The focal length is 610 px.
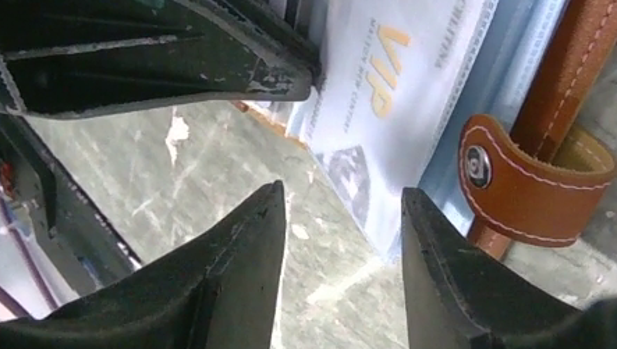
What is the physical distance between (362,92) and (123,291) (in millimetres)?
95

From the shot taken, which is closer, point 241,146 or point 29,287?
point 241,146

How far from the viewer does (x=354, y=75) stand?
6.47 inches

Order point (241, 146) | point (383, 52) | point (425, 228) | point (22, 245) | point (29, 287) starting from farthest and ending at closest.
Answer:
point (29, 287)
point (22, 245)
point (241, 146)
point (383, 52)
point (425, 228)

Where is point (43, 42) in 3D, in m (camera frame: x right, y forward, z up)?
(-0.068, 0.159, 0.034)

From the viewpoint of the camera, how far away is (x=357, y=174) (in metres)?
0.17

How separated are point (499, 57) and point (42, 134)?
383mm

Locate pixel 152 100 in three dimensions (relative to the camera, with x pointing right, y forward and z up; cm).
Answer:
(-4.5, 17.7, 2.1)

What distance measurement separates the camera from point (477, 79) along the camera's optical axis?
5.15 inches

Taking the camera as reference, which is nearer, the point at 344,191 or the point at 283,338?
the point at 344,191

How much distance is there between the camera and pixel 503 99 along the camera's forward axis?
128 mm

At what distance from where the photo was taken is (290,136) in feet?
0.71

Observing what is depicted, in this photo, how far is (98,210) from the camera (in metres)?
0.41

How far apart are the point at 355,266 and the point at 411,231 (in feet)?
0.35

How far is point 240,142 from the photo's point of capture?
0.795 feet

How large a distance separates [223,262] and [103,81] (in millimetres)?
101

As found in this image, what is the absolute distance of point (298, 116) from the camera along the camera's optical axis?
7.54 inches

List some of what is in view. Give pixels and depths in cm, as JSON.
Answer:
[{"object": "VIP card", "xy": [389, 63], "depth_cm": 15.1}]
